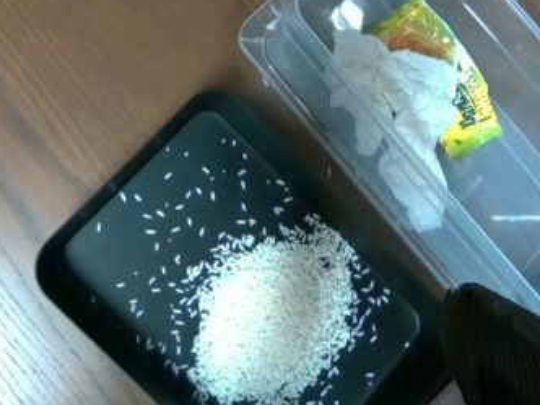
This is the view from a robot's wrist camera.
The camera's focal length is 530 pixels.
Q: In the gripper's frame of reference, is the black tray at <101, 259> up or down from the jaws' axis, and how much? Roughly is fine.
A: 188 millimetres down
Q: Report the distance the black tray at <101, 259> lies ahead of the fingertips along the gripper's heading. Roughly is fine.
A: 238 millimetres
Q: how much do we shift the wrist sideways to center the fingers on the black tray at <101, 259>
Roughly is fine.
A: 76 millimetres to the left
